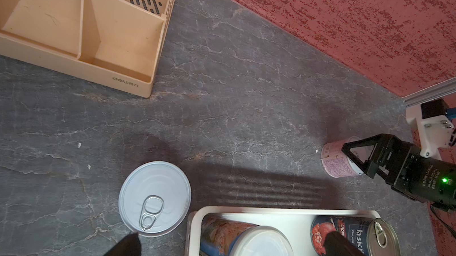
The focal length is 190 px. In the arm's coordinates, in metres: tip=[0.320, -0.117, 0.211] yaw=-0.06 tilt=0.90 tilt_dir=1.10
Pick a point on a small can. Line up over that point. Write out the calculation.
Small can: at (369, 233)
Where the gripper would land: (176, 221)
Error right in the picture ≈ 0.269 m
Error up in the picture ≈ -0.023 m
Picture right, in the arm's axes = (cos(yaw), sin(yaw)) = (cos(-0.06), sin(-0.06)) = (0.998, -0.060)
Picture up, in the arm's axes = (-sin(yaw), cos(yaw)) = (0.060, 0.998)
Move = error right × picture right + error up × picture up = 0.269 × (0.998, -0.060) + (-0.023) × (0.060, 0.998) = (0.267, -0.039) m
New position = tip + move = (0.320, -0.117) + (0.267, -0.039) = (0.587, -0.156) m
Length of the move = √(0.267² + (-0.039)²) = 0.270 m
Lined up already (within 0.02 m)? 0.270 ≥ 0.02, so no
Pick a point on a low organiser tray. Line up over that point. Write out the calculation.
Low organiser tray: at (292, 222)
Where the gripper would land: (176, 221)
Error right in the picture ≈ 0.219 m
Error up in the picture ≈ -0.013 m
Picture right, in the arm's axes = (cos(yaw), sin(yaw)) = (cos(-0.06), sin(-0.06)) = (0.998, -0.060)
Picture up, in the arm's axes = (-sin(yaw), cos(yaw)) = (0.060, 0.998)
Move = error right × picture right + error up × picture up = 0.219 × (0.998, -0.060) + (-0.013) × (0.060, 0.998) = (0.218, -0.026) m
New position = tip + move = (0.320, -0.117) + (0.218, -0.026) = (0.538, -0.143) m
Length of the move = √(0.218² + (-0.026)²) = 0.220 m
Lined up already (within 0.02 m)? 0.220 ≥ 0.02, so no
